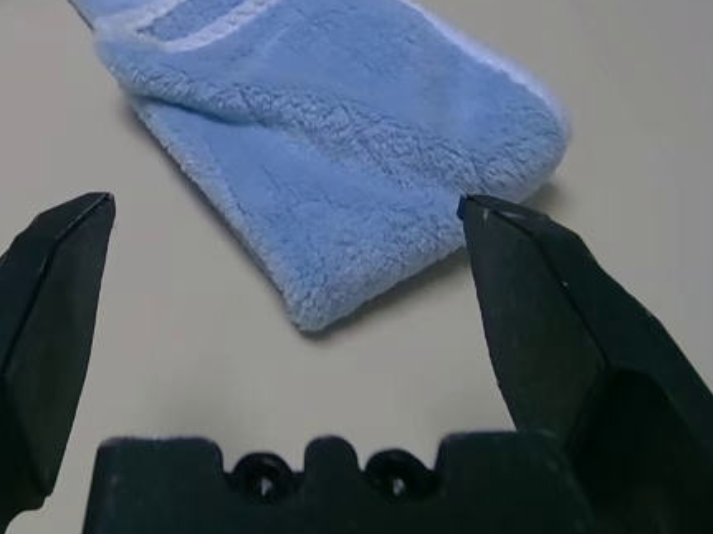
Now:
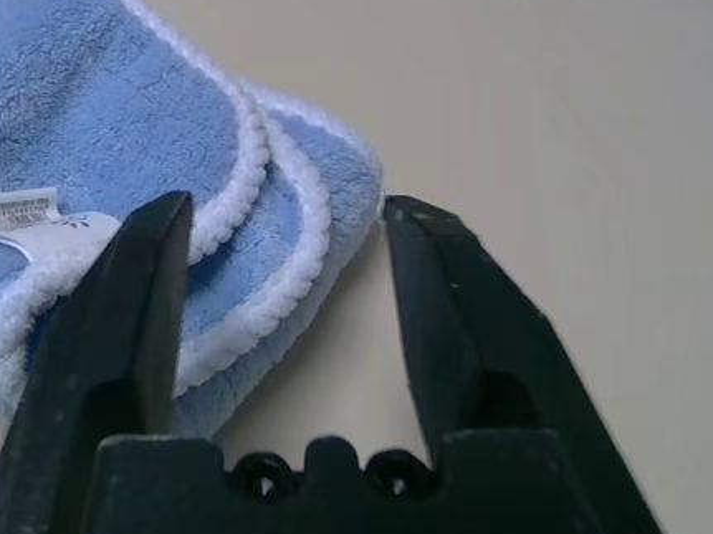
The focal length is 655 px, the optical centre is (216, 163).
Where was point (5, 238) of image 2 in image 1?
moved
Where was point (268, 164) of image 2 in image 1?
moved
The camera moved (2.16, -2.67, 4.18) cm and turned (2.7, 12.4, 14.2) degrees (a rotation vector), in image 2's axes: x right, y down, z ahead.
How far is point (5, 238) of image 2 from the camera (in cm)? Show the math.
Same point in image 1: it moved, so can't triangulate
Estimated depth: about 14.5 cm
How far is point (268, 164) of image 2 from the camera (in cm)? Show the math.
Same point in image 1: it moved, so can't triangulate
Estimated depth: about 17.3 cm
